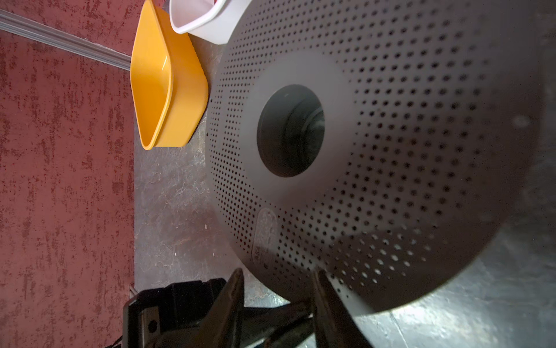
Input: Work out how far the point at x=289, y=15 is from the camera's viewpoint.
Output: 4.8 in, roughly.
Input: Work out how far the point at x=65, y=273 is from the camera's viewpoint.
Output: 21.9 in, roughly.
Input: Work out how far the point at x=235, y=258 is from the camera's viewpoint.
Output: 10.5 in, roughly.
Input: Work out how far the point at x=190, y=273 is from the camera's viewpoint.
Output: 14.0 in, roughly.
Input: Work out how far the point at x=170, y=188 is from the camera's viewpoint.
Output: 16.8 in, roughly.
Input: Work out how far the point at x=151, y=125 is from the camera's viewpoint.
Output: 15.0 in, roughly.
